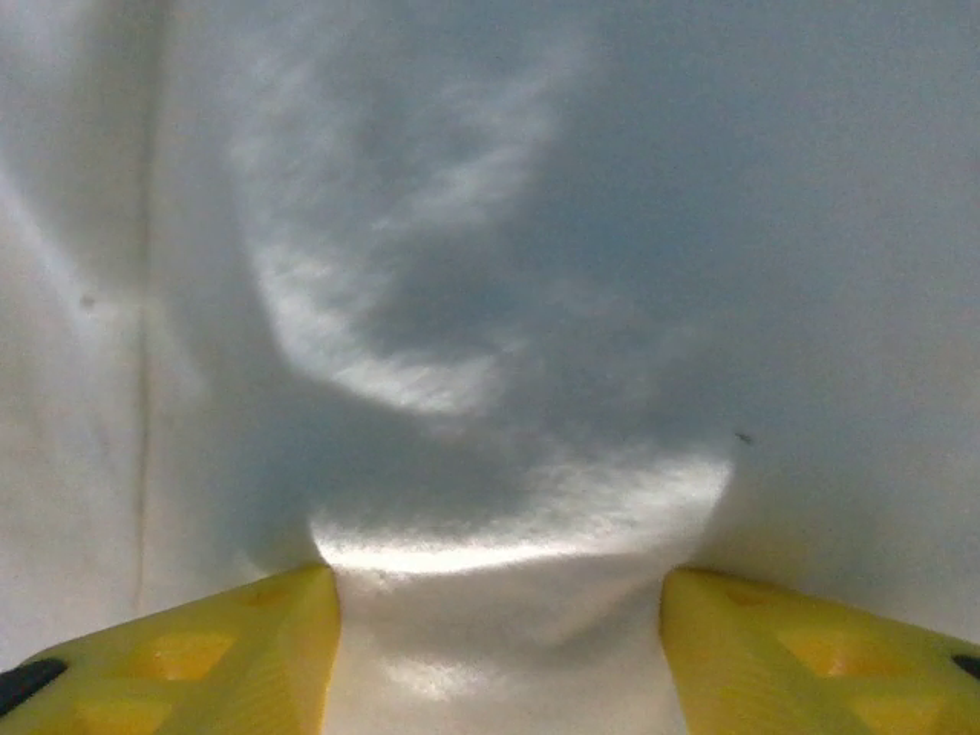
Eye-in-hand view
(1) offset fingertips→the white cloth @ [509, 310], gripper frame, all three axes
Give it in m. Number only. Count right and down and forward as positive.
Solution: (+0.001, -0.045, +0.005)
